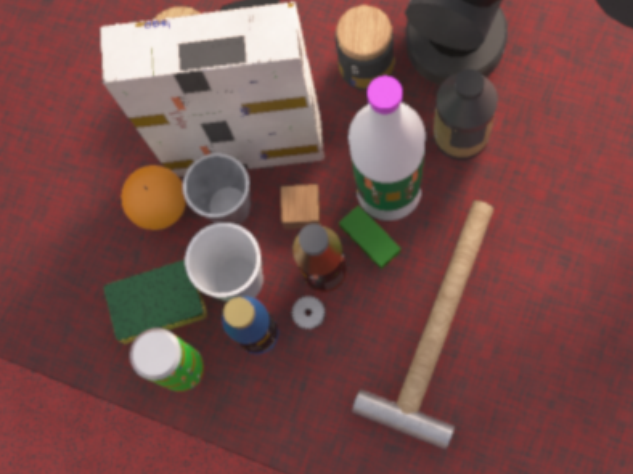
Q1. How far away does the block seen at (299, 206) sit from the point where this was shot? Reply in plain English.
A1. About 1169 mm.

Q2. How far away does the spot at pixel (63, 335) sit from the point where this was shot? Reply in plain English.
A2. About 1186 mm.

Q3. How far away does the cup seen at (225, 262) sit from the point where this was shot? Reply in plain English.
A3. About 1186 mm.

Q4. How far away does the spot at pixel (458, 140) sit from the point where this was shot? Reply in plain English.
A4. About 1132 mm.

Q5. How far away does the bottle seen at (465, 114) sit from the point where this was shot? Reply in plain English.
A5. About 1079 mm.

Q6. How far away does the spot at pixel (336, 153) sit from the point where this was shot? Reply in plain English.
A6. About 1213 mm.

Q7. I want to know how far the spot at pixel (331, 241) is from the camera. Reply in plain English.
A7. The depth is 1054 mm.

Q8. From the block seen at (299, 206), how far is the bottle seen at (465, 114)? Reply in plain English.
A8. About 220 mm apart.

